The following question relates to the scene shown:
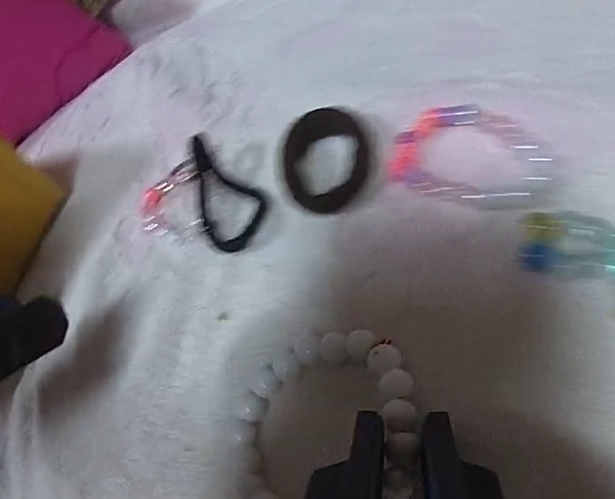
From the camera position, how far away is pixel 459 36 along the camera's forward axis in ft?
0.737

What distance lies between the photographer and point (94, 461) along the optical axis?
0.575 ft

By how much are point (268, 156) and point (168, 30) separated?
364 mm

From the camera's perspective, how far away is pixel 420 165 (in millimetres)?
181

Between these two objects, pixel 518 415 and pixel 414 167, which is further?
pixel 414 167

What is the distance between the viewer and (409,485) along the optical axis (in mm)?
117

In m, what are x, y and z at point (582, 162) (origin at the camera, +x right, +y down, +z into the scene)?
(0.092, -0.032, 0.149)

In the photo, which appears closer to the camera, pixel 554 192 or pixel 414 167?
pixel 554 192

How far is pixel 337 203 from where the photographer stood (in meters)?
0.191

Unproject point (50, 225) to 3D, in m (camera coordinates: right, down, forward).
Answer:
(-0.170, -0.019, 0.295)

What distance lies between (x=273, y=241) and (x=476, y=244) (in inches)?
3.26

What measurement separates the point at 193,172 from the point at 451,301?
0.157 metres

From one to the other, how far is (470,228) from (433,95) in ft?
0.241

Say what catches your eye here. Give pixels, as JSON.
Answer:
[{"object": "white bead bracelet", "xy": [262, 395]}]

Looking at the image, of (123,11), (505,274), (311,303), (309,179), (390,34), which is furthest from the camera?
(123,11)

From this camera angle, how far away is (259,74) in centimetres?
28.7

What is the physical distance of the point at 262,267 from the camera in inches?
7.70

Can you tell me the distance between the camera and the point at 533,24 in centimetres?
20.9
